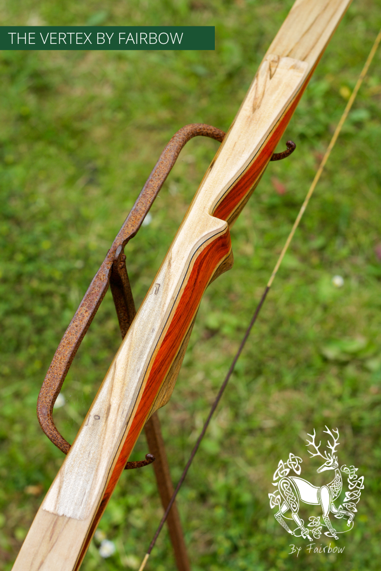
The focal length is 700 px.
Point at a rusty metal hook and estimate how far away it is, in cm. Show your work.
Position in the image: (117, 283)
Edges: (43, 429), (197, 123)
Span in pixels = √((197 − 43)² + (429 − 123)²) = 343 px
Real span ≈ 26.0 cm
Distance = focal length × real span ÷ span in pixels = 700 × 26.0 ÷ 343 = 53.1 cm
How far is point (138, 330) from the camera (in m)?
0.474
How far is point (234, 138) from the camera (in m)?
0.542
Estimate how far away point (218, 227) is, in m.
0.500
